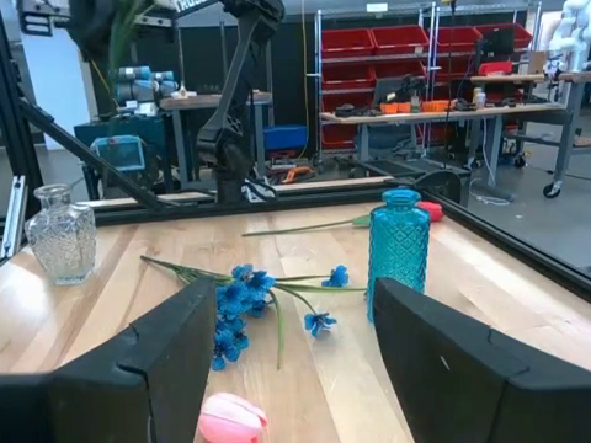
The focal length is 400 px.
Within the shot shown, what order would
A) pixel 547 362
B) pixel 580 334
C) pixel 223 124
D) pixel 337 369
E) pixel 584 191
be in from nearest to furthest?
pixel 547 362, pixel 337 369, pixel 580 334, pixel 223 124, pixel 584 191

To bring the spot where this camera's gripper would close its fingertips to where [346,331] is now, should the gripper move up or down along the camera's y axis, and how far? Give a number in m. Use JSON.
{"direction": "down", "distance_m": 0.090}

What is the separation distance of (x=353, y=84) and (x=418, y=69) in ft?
1.96

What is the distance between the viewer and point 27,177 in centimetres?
64.0

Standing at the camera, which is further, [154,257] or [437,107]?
[437,107]

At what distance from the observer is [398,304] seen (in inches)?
3.62

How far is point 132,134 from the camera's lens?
7.590 feet

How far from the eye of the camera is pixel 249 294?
1.264ft

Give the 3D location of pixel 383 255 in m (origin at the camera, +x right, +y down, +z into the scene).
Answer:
(0.081, 0.032, 0.381)

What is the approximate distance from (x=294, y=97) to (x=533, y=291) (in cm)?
419.8

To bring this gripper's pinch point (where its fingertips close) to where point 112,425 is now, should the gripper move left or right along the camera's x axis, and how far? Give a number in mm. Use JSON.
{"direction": "left", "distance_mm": 22}

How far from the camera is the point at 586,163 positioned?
3934 millimetres

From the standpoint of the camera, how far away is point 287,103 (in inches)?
174.01

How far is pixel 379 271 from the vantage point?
388 mm

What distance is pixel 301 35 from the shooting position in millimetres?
4198

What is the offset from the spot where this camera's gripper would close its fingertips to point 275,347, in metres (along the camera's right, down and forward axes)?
(-0.020, 0.100, 0.266)

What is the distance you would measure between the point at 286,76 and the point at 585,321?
4.29 m

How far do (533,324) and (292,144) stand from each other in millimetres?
3994

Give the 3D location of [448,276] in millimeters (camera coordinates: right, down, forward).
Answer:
(184, 66, 499)

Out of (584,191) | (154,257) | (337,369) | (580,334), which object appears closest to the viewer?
(337,369)

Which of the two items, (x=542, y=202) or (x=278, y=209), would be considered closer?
(x=278, y=209)

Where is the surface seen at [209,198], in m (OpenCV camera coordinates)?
(-0.173, -0.046, 0.786)

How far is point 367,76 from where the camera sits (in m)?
3.71

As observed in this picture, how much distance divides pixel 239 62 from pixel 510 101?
3.33 meters

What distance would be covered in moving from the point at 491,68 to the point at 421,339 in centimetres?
417.5

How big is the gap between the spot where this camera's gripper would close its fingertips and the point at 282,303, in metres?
0.35

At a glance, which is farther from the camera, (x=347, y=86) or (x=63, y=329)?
(x=347, y=86)
